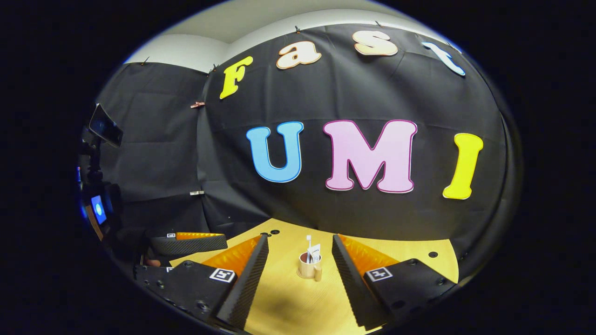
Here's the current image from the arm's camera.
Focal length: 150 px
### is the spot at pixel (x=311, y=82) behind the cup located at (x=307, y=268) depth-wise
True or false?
True.

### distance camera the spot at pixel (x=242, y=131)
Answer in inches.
Around 30.5 in.

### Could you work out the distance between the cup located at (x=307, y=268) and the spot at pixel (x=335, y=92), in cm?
Straight line: 76.4 cm.

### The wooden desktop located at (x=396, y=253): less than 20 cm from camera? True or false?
False.

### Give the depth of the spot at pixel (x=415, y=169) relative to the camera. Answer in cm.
I'd say 42.7 cm.

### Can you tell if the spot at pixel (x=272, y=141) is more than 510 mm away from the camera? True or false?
True.

